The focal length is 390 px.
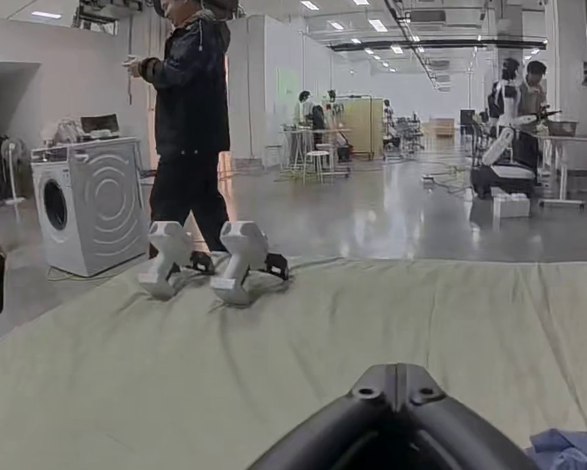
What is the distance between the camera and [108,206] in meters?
2.465

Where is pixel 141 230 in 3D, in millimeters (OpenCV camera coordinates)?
(-1116, -16, 2764)

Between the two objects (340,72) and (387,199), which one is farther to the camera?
(340,72)

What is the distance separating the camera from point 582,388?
1.414ft

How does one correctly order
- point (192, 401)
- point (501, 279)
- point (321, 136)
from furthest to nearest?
point (321, 136), point (501, 279), point (192, 401)

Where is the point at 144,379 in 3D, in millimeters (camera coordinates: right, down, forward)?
(-263, 241, 618)

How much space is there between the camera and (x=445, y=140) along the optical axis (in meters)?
6.207

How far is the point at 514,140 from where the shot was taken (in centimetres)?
360.6

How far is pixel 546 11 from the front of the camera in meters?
4.492

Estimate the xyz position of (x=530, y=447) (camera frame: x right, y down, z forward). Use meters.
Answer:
(0.265, 0.269, 0.365)

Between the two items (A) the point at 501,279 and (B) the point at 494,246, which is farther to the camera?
(B) the point at 494,246

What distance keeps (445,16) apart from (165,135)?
6.704 m

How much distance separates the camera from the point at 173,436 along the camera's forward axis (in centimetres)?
48.6

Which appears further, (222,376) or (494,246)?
(494,246)

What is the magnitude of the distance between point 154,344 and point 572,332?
0.790m

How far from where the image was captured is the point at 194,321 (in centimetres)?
81.3

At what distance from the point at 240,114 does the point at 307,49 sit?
1.913m

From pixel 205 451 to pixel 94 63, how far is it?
7.814 metres

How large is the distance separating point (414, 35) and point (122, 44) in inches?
228.96

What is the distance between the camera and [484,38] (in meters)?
5.929

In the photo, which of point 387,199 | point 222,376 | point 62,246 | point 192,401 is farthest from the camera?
point 387,199

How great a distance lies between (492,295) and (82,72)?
763.3cm

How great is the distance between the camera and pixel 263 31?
6683 millimetres
